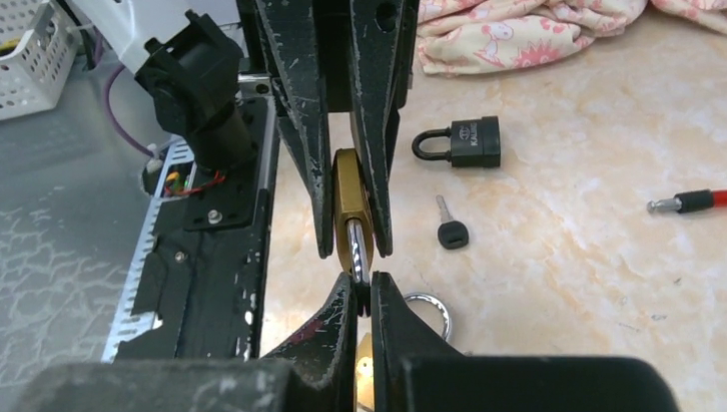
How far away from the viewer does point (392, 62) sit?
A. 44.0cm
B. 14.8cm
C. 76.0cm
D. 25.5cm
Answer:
B. 14.8cm
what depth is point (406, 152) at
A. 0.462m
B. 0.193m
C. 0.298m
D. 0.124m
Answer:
A. 0.462m
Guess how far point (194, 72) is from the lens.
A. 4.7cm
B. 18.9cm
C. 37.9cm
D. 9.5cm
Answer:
C. 37.9cm
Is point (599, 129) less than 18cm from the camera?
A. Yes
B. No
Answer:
B. No
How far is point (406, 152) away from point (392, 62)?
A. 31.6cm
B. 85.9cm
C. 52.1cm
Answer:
A. 31.6cm
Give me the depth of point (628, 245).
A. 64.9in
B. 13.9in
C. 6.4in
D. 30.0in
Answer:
B. 13.9in
